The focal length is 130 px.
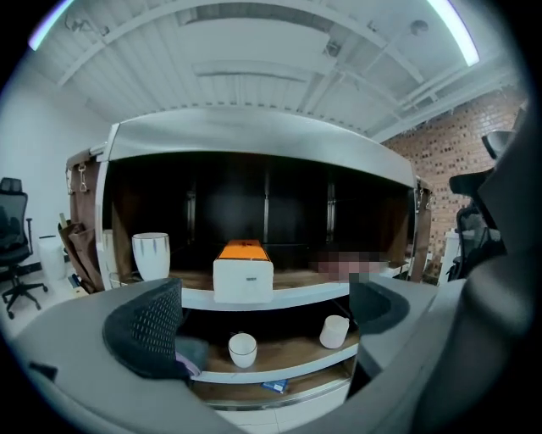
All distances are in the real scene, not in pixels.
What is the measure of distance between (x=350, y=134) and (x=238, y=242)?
31.9 centimetres

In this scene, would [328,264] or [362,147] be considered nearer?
[362,147]

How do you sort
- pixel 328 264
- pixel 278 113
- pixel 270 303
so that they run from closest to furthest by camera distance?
pixel 278 113 → pixel 270 303 → pixel 328 264

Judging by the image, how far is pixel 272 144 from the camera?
6.79 inches

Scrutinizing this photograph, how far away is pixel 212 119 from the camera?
6.20 inches

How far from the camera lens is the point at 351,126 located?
7.706 ft

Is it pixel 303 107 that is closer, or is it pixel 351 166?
pixel 351 166

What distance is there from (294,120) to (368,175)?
18.4 cm

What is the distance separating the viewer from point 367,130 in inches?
90.94

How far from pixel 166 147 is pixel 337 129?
0.28 meters

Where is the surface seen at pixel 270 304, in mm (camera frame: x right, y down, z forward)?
(3, 166, 207)

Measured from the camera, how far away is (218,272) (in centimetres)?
17.7

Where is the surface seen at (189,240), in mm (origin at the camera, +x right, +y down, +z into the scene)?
(-385, 122, 553)

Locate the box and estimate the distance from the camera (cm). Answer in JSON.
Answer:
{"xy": [243, 270], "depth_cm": 18.2}

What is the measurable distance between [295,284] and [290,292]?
0.085 feet

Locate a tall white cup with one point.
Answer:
(151,254)

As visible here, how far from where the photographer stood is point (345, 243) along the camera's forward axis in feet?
1.80

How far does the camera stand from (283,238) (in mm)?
627

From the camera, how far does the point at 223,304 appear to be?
0.626ft
